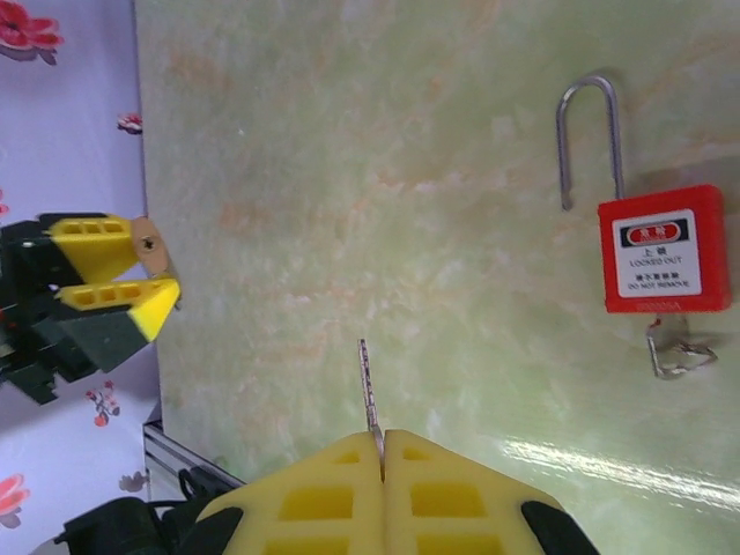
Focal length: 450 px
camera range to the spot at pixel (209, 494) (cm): 50.1
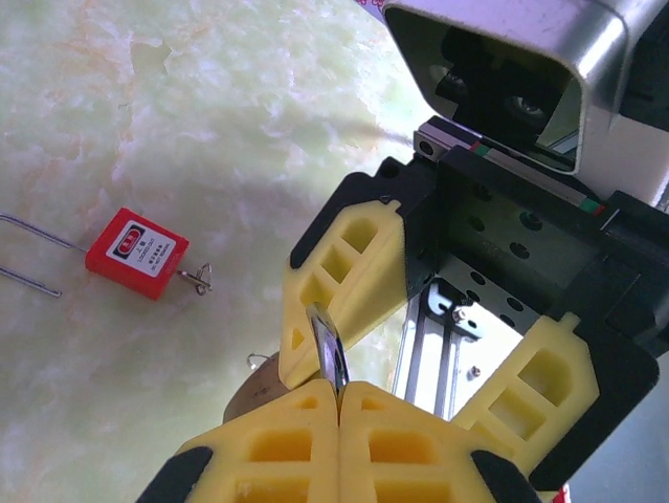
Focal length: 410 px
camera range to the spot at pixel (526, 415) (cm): 9.6
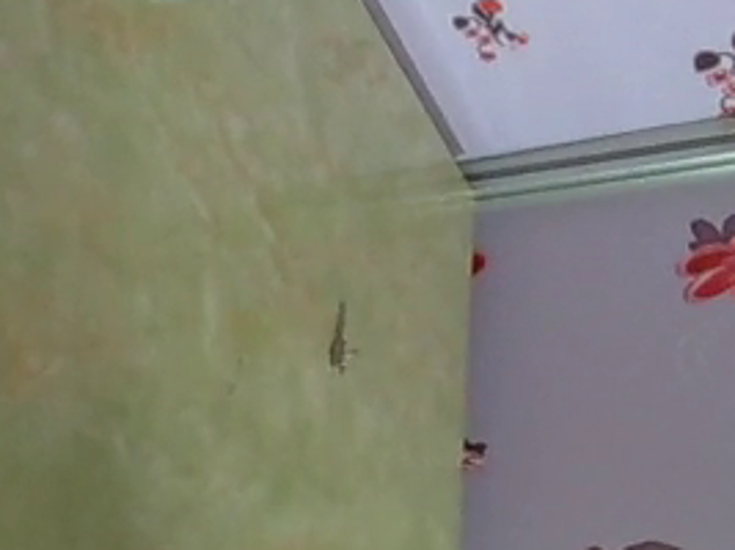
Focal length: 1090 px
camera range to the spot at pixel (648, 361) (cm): 87.8
